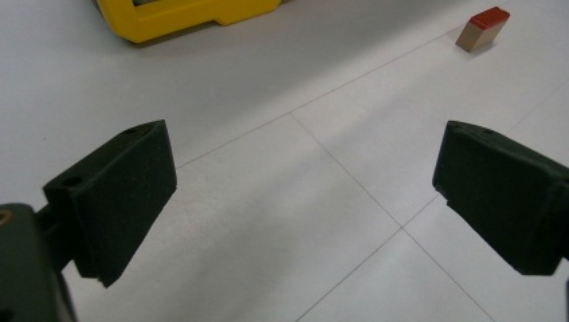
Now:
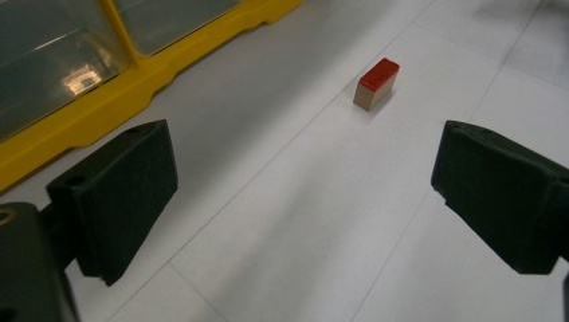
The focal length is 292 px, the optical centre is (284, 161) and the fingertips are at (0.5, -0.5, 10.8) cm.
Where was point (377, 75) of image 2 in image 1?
[489, 17]
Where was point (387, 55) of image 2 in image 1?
[498, 5]
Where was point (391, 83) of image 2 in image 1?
[496, 32]
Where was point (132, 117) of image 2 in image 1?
[260, 14]
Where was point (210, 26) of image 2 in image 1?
out of view
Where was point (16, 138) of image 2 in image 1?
out of view
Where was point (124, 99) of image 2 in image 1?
out of view
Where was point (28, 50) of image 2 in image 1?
out of view
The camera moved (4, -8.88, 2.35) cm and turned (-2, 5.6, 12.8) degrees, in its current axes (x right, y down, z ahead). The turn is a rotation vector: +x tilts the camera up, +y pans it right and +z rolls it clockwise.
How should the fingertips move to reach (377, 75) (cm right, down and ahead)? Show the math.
In image 1: (489, 17)
Lens distortion: small
With the camera's turn undone = (489, 17) rotated by (2, -5.6, -12.8) degrees = (417, -25)
Shift in y = -25 − 75 = -100 px
Pixels from centre = -25 − 161 = -186 px
Depth = (focal length × move down − pixels from centre × move ahead) / shift = (292 × (-8.88) − (-186) × 2.35) / (-100) = (-2592.96 − (-437.1)) / (-100) = -2155.86 / (-100) = 21.6 cm
Right of the camera = (x − centre x) × depth / focal length = (377 − 284) × 21.6 / 292 = 6.9 cm
Down from the camera = (y − centre y) × depth / focal length = (75 − 161) × 21.6 / 292 = -6.4 cm
From the fingertips = (right, down, depth) − fingertips = (6.9, -6.4, 21.6) − (0.5, -0.5, 10.8) = (6.4, -5.9, 10.8) cm
Between the fingers? no
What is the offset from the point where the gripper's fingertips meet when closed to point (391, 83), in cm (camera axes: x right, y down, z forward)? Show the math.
In image 1: (496, 32)
Lens distortion: small
With the camera's turn undone = (496, 32) rotated by (2, -5.6, -12.8) degrees = (426, -12)
Shift in y = -12 − 83 = -95 px
Pixels from centre = -12 − 161 = -173 px
Depth = (focal length × move down − pixels from centre × move ahead) / shift = (292 × (-8.88) − (-173) × 2.35) / (-95) = (-2592.96 − (-406.55)) / (-95) = -2186.41 / (-95) = 23.0 cm
Right of the camera = (x − centre x) × depth / focal length = (391 − 284) × 23.0 / 292 = 8.4 cm
Down from the camera = (y − centre y) × depth / focal length = (83 − 161) × 23.0 / 292 = -6.1 cm
From the fingertips = (right, down, depth) − fingertips = (8.4, -6.1, 23.0) − (0.5, -0.5, 10.8) = (7.9, -5.6, 12.2) cm
Between the fingers? no
